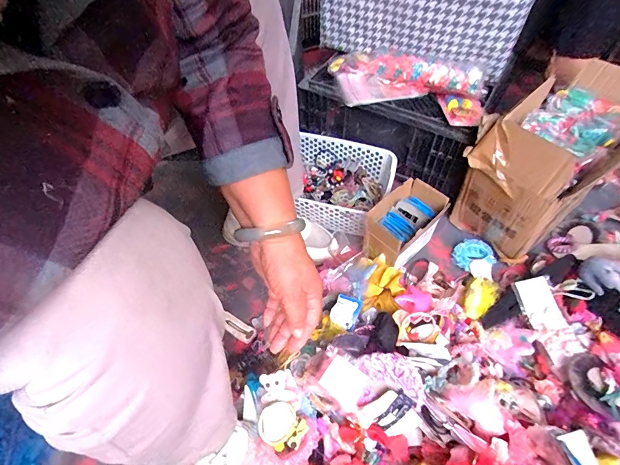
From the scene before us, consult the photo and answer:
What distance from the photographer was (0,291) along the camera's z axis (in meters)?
0.141

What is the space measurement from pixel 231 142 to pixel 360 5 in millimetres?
600

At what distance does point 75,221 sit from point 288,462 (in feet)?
1.456

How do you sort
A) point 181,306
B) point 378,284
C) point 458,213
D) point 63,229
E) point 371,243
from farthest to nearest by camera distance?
point 458,213 > point 371,243 > point 378,284 > point 181,306 > point 63,229

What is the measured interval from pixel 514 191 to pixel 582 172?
0.109 m

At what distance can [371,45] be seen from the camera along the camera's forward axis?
2.635 ft

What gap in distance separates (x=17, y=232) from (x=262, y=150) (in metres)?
0.226

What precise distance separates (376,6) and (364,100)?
0.197 metres

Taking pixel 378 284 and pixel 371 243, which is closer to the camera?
pixel 378 284

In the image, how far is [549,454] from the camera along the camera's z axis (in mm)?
423

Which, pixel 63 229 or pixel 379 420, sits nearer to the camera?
pixel 63 229

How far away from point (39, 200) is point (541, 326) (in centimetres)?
70.2

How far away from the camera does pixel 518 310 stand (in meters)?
0.622

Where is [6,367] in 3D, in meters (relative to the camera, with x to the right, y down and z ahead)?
(-0.156, 0.069, 0.182)

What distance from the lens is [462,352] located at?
54.5 centimetres

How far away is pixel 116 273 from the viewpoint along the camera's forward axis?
182mm

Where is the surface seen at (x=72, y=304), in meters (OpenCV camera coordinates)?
(-0.117, 0.035, 0.174)

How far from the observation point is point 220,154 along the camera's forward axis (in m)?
0.341

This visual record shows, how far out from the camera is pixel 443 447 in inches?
18.12

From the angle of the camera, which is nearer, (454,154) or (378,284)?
(378,284)

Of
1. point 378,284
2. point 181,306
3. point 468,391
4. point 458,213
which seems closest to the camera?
point 181,306

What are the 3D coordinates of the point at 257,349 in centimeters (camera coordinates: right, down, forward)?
(-8.5, 19.0, 57.7)

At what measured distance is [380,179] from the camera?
0.823m
